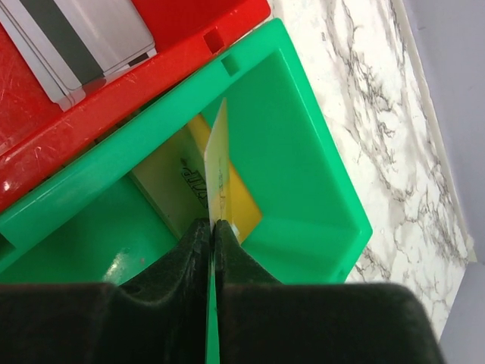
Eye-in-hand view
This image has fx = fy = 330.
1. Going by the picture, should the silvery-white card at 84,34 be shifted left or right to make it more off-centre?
Left
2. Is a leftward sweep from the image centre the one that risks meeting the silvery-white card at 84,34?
Yes
